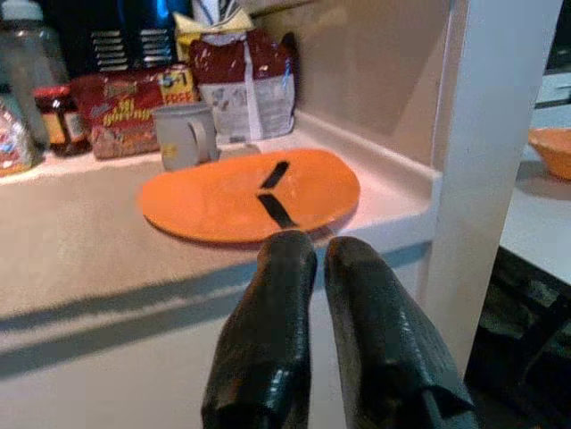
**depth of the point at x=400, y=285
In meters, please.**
0.07

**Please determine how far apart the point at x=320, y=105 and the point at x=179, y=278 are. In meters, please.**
0.38

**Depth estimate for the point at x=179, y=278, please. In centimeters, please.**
30

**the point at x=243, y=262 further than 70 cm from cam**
no

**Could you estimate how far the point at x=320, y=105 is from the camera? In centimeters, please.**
58

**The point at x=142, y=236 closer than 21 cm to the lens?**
no

